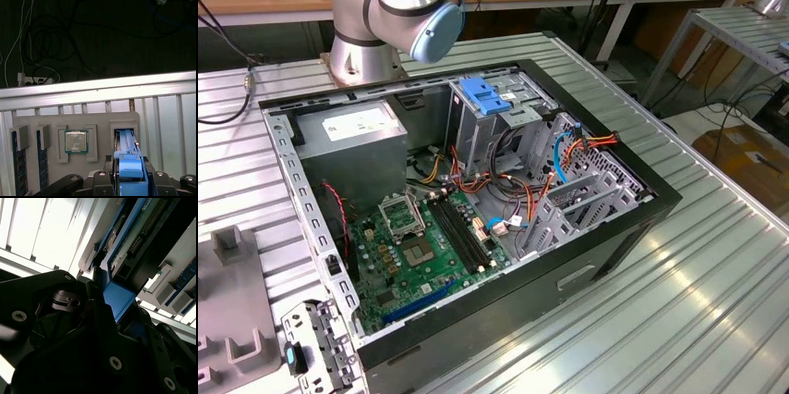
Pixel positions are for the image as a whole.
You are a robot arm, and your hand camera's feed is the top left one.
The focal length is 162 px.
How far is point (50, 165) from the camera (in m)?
0.265
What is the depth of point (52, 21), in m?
1.084
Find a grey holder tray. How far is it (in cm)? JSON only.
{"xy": [102, 122], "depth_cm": 26.4}
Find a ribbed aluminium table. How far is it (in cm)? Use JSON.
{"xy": [192, 122], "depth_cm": 27.5}
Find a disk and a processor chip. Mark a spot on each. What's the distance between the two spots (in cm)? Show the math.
Disk: at (128, 157), depth ≈ 12.7 cm
Processor chip: at (76, 142), depth ≈ 25.2 cm
Difference across the image ≈ 7.6 cm
Depth difference = 25.2 − 12.7 = 12.5 cm
Distance = √(difference across the image² + depth difference²) = √(7.6² + 12.5²) = 14.6 cm
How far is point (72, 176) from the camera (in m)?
0.101
